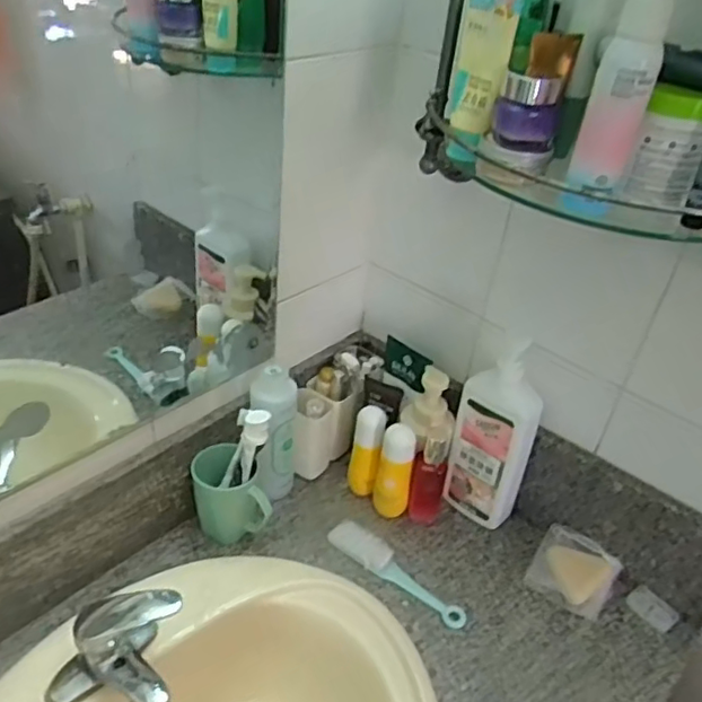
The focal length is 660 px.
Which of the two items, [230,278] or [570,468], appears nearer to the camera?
[570,468]

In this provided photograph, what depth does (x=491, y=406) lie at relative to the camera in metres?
0.835

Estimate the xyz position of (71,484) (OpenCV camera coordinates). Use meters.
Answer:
(-0.303, 0.145, 0.714)

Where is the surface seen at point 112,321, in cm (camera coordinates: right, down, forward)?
(-43.5, -5.4, 120.4)

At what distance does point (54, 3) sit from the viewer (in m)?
1.203

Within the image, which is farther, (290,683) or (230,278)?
(230,278)

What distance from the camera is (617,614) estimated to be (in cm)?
82.8

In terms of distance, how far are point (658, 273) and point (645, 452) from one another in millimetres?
240

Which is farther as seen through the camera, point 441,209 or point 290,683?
point 441,209

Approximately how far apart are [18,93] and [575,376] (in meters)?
1.247

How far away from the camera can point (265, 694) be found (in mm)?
763

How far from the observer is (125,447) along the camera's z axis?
29.94 inches

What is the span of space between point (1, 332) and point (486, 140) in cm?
91.8

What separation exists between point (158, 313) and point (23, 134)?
0.561 m

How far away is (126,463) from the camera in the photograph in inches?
30.30

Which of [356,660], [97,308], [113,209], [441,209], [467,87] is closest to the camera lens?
[467,87]

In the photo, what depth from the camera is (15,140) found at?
1467 mm

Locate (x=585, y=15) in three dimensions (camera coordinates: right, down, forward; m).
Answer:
(0.210, -0.302, 0.607)

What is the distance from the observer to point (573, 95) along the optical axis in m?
0.633

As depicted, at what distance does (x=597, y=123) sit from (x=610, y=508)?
1.654 ft

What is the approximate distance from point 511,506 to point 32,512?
1.964ft

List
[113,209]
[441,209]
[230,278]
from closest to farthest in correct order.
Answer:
[441,209], [230,278], [113,209]

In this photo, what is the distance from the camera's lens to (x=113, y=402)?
1.037 meters
